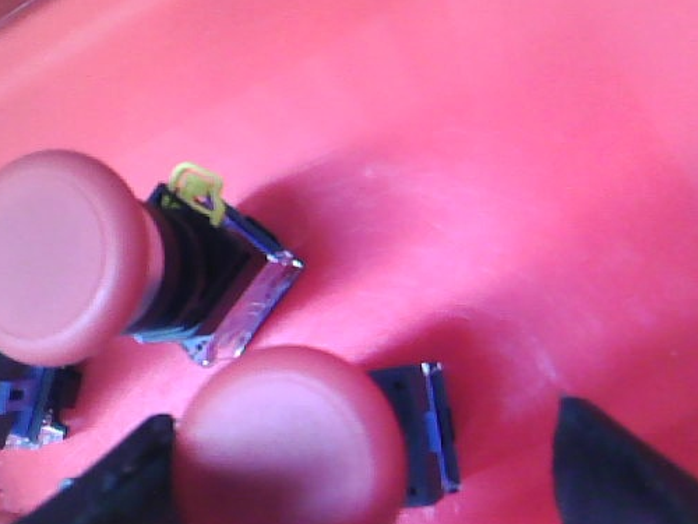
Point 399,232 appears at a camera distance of 19cm.
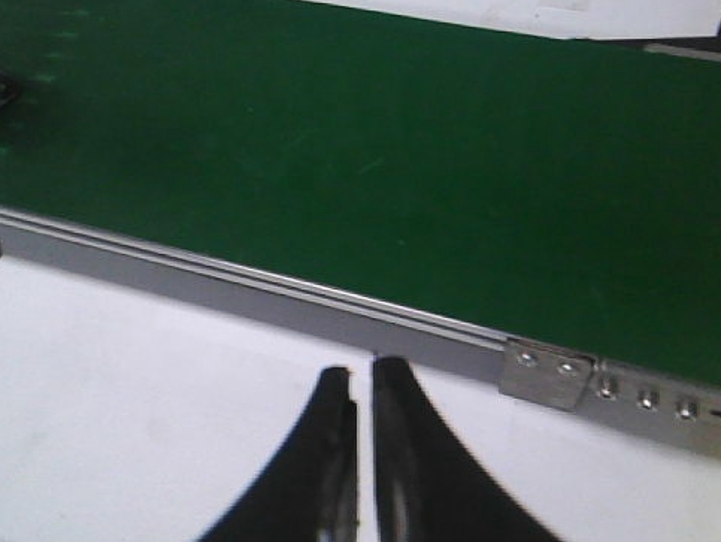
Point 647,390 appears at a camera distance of 28cm.
